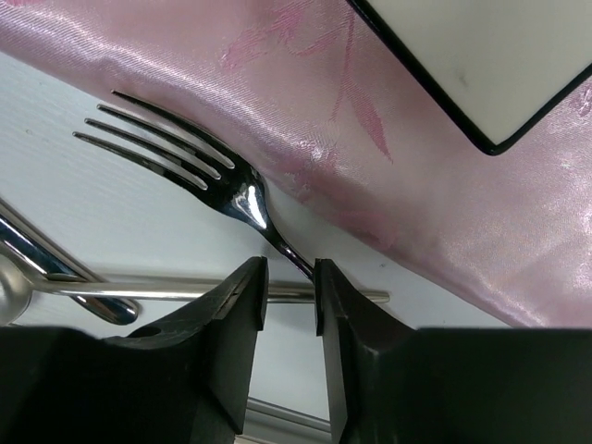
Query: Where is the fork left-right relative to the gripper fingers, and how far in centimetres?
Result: Left by 2.1 cm
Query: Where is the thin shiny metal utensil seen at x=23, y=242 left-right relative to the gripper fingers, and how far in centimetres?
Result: Left by 11.1 cm
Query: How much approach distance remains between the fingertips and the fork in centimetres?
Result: 1.2 cm
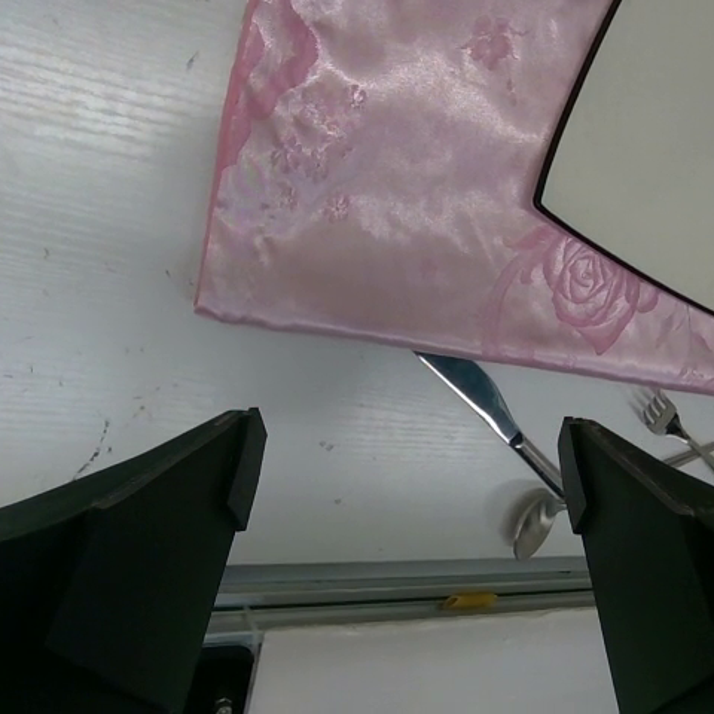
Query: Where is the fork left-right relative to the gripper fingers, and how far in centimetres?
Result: Right by 17.9 cm
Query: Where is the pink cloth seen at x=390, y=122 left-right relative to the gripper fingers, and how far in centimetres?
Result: Left by 1.7 cm
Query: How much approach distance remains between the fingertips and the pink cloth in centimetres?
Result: 20.1 cm
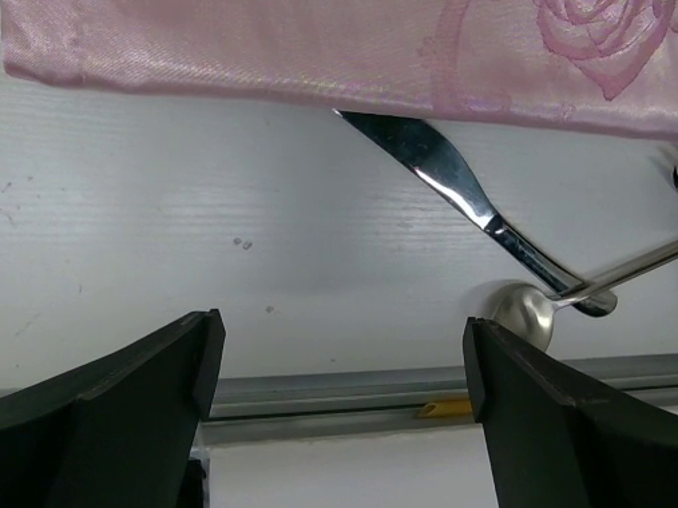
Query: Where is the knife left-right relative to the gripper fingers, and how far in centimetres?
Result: Right by 2.9 cm
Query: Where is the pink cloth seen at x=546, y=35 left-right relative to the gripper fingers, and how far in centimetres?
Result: Right by 8.5 cm
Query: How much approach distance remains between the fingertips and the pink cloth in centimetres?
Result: 14.2 cm
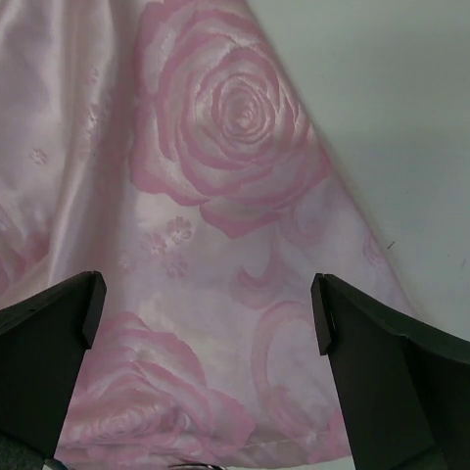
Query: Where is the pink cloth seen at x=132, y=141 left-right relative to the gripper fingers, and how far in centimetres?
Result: Left by 4.9 cm
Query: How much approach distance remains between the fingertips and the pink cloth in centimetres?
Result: 11.0 cm
